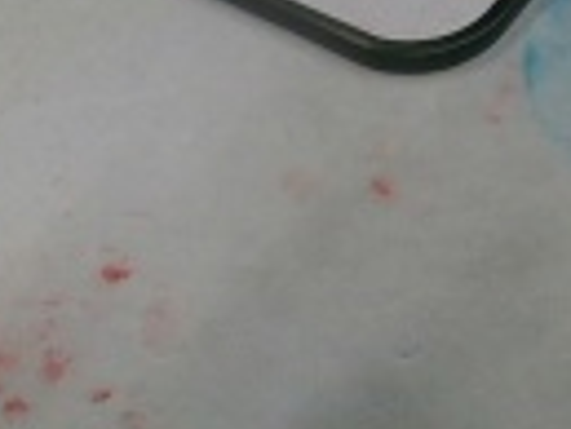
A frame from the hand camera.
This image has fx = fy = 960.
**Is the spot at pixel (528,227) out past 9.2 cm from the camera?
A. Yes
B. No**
A

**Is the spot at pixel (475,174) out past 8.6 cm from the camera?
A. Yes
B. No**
A

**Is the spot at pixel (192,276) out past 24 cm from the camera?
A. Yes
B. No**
B

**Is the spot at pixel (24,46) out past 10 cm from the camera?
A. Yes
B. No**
A

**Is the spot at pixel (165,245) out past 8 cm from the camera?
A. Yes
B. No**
A

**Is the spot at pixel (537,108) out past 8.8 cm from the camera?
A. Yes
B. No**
A

